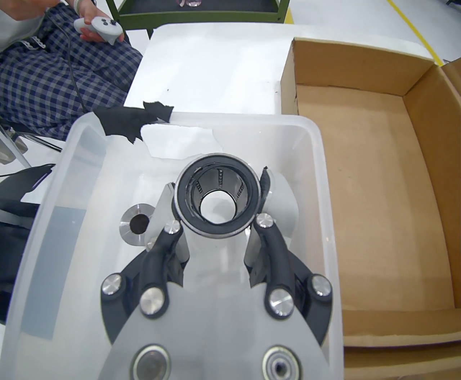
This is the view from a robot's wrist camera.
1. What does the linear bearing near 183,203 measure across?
5.1 cm
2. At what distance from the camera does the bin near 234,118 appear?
13.3 cm
